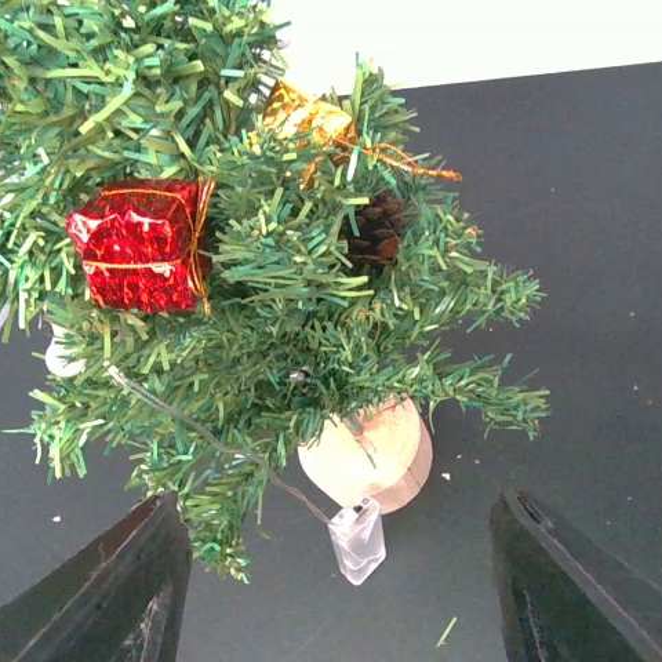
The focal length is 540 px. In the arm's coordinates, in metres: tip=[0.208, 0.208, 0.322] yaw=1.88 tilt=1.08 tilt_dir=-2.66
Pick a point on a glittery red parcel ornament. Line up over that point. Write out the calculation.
Glittery red parcel ornament: pixel (138, 233)
Where the gripper would land: (490, 648)
Error right in the picture: about -0.058 m
Error up in the picture: about 0.085 m
Picture right, in the arm's axes = (cos(yaw), sin(yaw)) = (cos(1.88), sin(1.88)) = (-0.304, 0.953)
Picture up, in the arm's axes = (-sin(yaw), cos(yaw)) = (-0.953, -0.304)
Move = error right * picture right + error up * picture up = -0.058 * (-0.304, 0.953) + 0.085 * (-0.953, -0.304) = (-0.063, -0.081) m
Goal = tip + move = (0.208, 0.208) + (-0.063, -0.081) = (0.145, 0.127) m
Distance to move = sqrt((-0.063)^2 + (-0.081)^2) = 0.103 m
Lined up before the move (within 0.02 m)? 0.103 >= 0.02, so no
